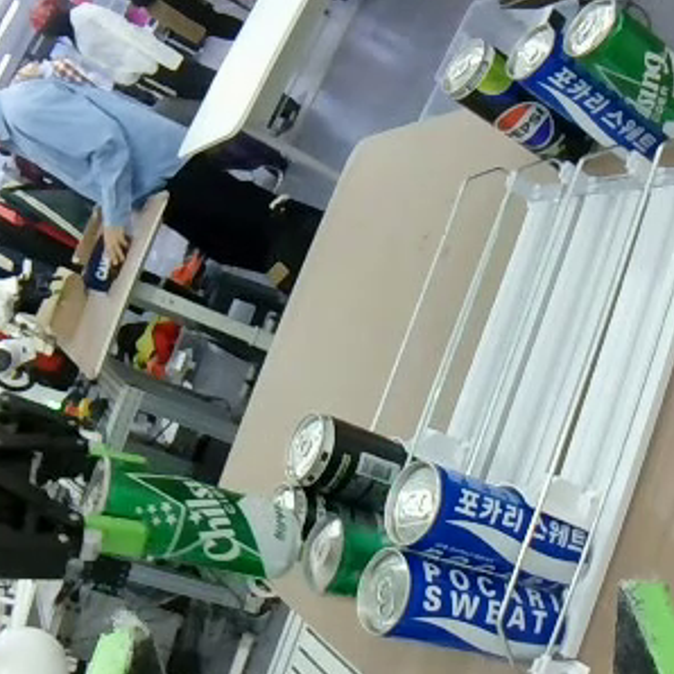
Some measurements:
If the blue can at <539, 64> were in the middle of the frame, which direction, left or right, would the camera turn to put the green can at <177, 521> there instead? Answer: Left
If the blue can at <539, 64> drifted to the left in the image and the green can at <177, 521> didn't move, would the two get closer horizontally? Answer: Yes
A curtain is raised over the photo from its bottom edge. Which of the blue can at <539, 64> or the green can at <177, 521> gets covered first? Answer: The green can
